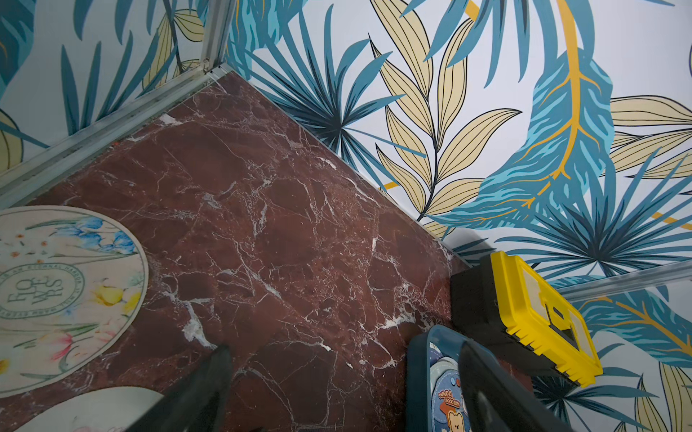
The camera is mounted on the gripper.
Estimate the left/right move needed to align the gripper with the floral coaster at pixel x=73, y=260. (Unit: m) 0.307 metres to the left to line up with the floral coaster at pixel x=73, y=260.
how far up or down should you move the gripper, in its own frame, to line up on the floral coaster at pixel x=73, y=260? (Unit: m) The up/down move of the end effector in its own frame that lines it up with the floral coaster at pixel x=73, y=260 is 0.078 metres down.
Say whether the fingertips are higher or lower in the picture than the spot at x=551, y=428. In the picture, the fingertips appear higher than the spot at x=551, y=428.
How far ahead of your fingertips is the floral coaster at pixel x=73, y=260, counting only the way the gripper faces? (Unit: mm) That'd be 160 millimetres.
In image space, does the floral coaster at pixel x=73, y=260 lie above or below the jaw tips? The floral coaster at pixel x=73, y=260 appears above the jaw tips in the picture.
